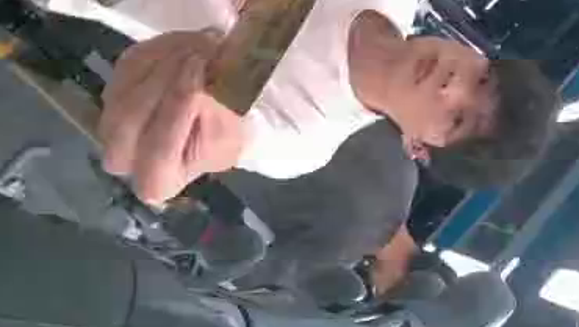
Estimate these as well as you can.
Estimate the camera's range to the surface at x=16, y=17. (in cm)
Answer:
~235cm
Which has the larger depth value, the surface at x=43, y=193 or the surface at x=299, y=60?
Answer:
The surface at x=43, y=193
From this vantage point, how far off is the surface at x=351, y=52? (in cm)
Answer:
~96cm
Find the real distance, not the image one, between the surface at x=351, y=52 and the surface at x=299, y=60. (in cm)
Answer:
~7cm
